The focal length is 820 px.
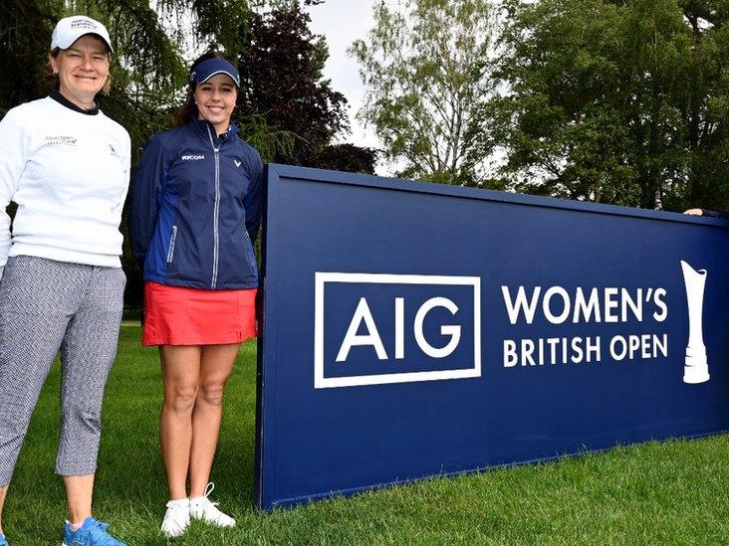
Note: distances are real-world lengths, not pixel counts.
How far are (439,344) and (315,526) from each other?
1.26m

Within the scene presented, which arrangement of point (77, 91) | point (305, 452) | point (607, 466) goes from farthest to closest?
point (607, 466)
point (305, 452)
point (77, 91)

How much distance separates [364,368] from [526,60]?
99.5 feet

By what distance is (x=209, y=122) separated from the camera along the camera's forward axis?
3.49 metres

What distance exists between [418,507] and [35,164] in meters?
2.16

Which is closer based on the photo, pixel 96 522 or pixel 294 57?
pixel 96 522

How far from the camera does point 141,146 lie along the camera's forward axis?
9.03 metres

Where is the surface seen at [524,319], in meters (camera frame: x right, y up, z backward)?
(0.92, -0.27, -4.70)

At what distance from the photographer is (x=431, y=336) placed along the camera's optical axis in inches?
168

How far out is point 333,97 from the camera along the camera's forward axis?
95.8ft

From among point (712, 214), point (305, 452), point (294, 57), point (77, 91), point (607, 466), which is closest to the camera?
point (77, 91)

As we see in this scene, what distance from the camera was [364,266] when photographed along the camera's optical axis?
4.03 meters

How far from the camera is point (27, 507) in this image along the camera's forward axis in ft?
12.5

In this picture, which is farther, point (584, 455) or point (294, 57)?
point (294, 57)

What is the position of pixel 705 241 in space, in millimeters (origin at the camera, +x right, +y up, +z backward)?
(2484, 232, -5889)

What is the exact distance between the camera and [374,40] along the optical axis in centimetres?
3188

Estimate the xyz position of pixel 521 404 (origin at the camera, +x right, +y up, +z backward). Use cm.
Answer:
(89, -75, -466)

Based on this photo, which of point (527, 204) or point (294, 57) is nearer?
point (527, 204)

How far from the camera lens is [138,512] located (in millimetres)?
3724

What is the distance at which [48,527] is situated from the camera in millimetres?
3509

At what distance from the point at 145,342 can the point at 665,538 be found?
228 centimetres

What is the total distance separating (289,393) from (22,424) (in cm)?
114

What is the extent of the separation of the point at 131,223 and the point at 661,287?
3644 mm
